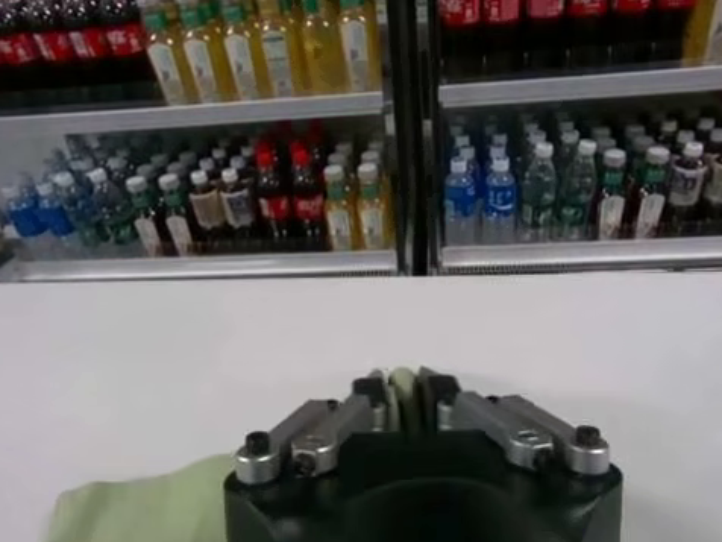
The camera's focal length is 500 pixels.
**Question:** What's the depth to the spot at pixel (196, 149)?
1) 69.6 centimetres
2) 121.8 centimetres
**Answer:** 2) 121.8 centimetres

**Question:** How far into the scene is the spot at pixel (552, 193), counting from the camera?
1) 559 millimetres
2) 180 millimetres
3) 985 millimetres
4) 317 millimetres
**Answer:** 3) 985 millimetres

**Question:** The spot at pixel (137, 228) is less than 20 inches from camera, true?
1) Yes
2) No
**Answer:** 2) No

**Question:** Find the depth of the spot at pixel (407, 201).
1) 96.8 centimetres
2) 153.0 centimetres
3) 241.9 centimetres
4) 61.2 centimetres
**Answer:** 1) 96.8 centimetres

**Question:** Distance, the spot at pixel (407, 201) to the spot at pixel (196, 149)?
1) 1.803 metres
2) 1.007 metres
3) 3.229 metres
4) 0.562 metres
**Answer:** 4) 0.562 metres

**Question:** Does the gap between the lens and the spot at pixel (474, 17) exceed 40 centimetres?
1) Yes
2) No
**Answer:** 1) Yes

